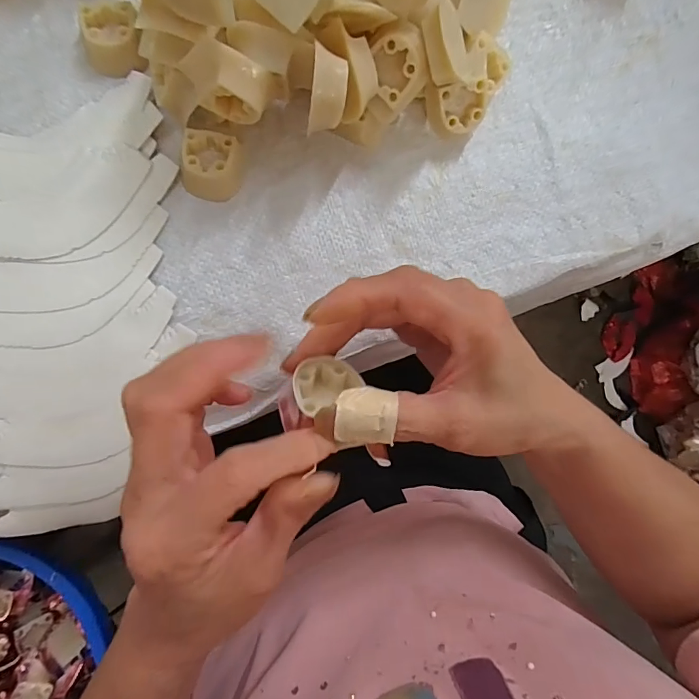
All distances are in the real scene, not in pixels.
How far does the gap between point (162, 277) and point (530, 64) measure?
0.970 ft

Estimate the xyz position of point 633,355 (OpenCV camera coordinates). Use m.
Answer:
(0.737, 0.015, 1.081)

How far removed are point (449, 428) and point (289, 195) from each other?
186mm

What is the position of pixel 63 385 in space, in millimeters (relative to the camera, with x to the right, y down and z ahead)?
(-165, 21, 241)

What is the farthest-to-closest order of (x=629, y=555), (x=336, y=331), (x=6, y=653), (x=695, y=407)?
(x=695, y=407)
(x=6, y=653)
(x=629, y=555)
(x=336, y=331)

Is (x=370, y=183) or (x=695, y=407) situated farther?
(x=695, y=407)

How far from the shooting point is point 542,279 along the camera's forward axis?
292mm

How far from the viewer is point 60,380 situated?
240 mm

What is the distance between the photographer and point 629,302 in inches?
42.77

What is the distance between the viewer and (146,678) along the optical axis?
176 millimetres

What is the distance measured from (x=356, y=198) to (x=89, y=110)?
0.561ft

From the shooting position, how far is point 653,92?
310 mm

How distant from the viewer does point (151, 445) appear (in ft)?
0.485

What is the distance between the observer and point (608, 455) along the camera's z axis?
196 mm

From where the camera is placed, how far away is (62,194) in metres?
0.245

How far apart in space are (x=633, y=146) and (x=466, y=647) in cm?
34.2

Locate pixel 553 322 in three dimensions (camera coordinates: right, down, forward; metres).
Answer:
(0.524, -0.069, 1.067)

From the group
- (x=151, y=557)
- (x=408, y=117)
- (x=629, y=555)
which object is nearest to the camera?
(x=151, y=557)

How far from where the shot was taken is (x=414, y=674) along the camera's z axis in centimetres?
19.5

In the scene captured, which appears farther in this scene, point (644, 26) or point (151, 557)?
point (644, 26)

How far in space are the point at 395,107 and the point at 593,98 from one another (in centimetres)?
16.5

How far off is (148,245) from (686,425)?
3.836 ft

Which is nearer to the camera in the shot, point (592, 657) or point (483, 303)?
point (483, 303)
